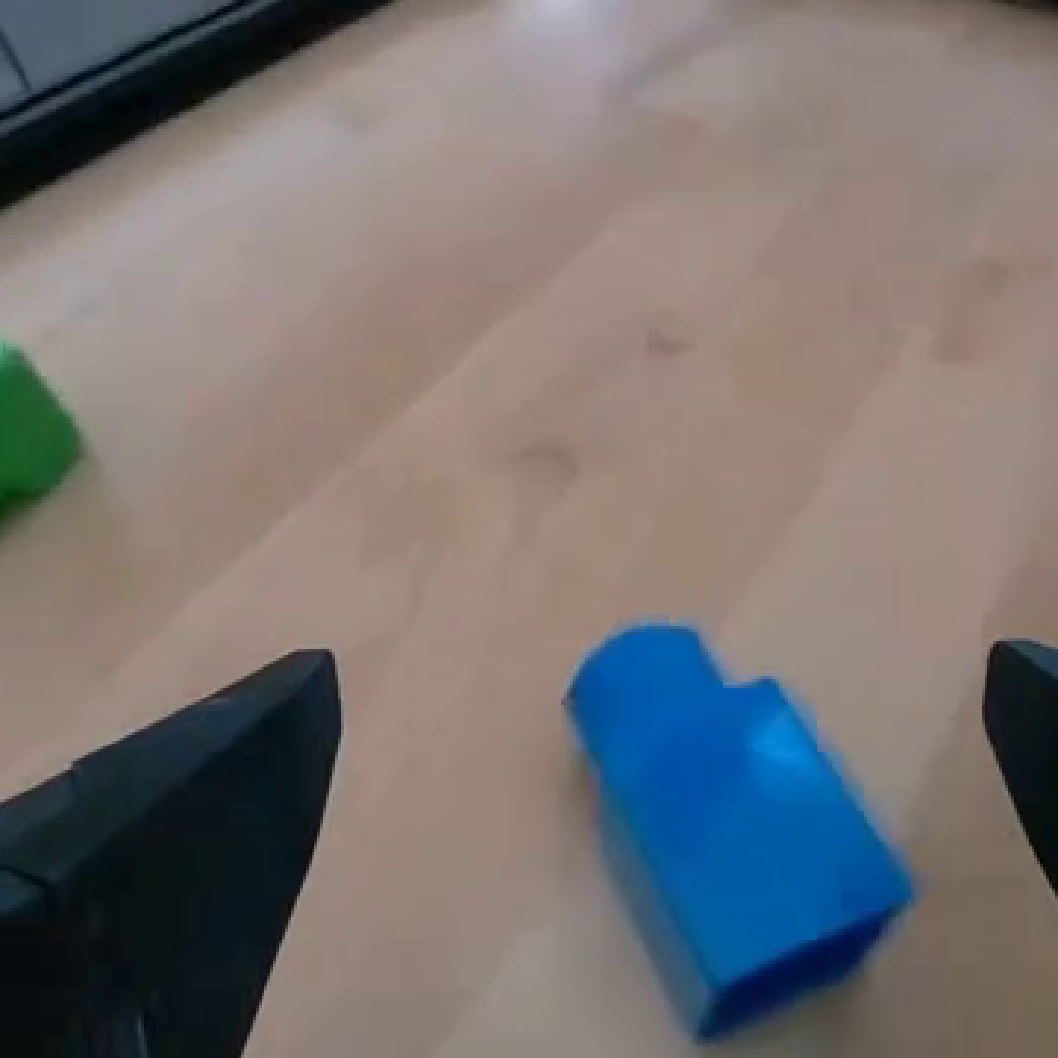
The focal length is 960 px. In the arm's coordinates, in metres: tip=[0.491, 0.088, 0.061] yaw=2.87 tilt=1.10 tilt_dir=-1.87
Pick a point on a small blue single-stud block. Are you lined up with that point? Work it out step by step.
Small blue single-stud block: at (765, 883)
Where the gripper would land, going straight down: (626, 850)
Gap right in the image ≈ 0.019 m
Gap up in the image ≈ -0.007 m
Image right, in the arm's axes = (cos(yaw), sin(yaw)) = (cos(2.87), sin(2.87)) = (-0.963, 0.268)
Image up, in the arm's axes = (-sin(yaw), cos(yaw)) = (-0.268, -0.963)
Move = gap right · image right + gap up · image up = 0.019 · (-0.963, 0.268) + (-0.007) · (-0.268, -0.963) = (-0.016, 0.012) m
New position = tip + move = (0.491, 0.088) + (-0.016, 0.012) = (0.475, 0.100) m
Distance to move = √((-0.016)² + 0.012²) = 0.02000 m
Lined up (within 0.02 m)? 0.02000 ≥ 0.02, so no
